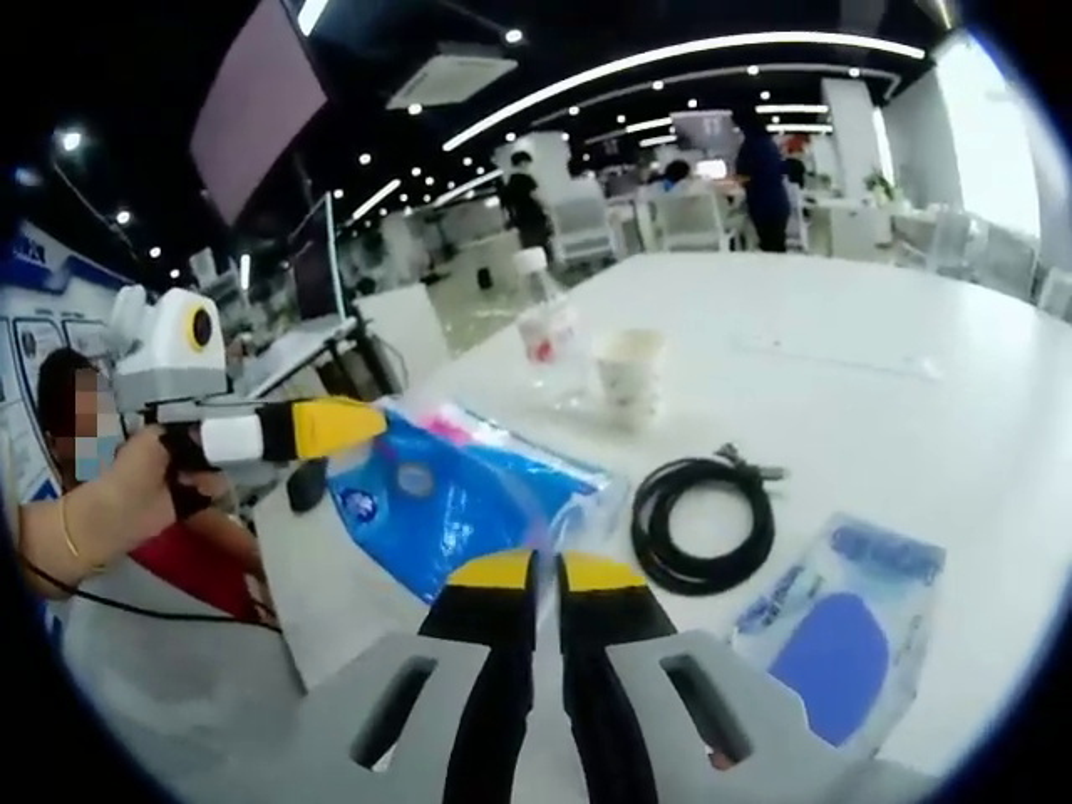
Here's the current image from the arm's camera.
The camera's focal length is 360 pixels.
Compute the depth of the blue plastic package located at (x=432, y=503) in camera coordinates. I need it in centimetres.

The blue plastic package located at (x=432, y=503) sits about 15.6 centimetres away.

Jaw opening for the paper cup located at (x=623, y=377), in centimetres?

I'd put it at 5.5 centimetres.

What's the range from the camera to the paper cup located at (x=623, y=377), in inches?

It's about 11.8 inches away.

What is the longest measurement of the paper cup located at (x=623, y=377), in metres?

About 0.095 metres, I think.

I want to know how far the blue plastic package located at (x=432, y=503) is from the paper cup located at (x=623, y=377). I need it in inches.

The distance is about 7.8 inches.

